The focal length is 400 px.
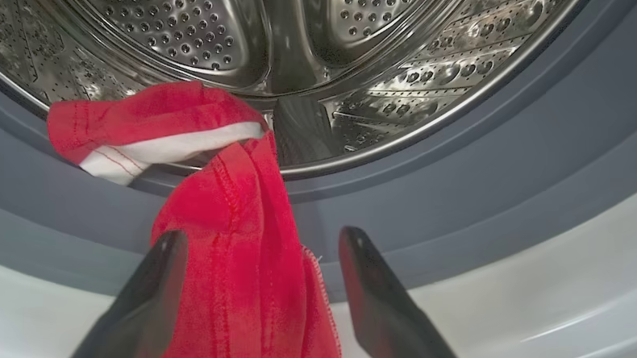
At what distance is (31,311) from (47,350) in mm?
34

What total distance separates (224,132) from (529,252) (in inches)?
5.85

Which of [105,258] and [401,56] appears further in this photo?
[401,56]

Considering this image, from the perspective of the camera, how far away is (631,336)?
0.633ft

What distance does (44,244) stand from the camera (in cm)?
15.6

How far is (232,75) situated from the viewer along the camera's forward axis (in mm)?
463

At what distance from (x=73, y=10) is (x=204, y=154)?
33.9 cm

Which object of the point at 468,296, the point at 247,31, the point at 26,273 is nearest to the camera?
the point at 26,273

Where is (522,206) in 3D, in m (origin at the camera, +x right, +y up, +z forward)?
(0.073, -0.010, 0.152)

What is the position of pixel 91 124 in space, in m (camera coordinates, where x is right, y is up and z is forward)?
(-0.110, 0.027, 0.179)

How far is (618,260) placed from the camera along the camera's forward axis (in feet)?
0.586

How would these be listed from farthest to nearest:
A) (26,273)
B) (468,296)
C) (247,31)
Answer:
(247,31)
(468,296)
(26,273)

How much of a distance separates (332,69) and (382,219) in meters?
0.324

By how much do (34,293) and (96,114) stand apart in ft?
0.293

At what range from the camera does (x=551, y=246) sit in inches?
6.86

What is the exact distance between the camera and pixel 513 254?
0.571 feet

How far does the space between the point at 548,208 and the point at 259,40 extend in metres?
0.362

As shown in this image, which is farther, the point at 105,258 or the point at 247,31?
the point at 247,31

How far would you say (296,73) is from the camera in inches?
18.39

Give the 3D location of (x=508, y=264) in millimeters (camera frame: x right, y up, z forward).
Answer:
(81, -37, 178)

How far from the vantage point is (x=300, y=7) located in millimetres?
423

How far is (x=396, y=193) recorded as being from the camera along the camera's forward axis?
19.1 cm

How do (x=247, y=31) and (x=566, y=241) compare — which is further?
(x=247, y=31)
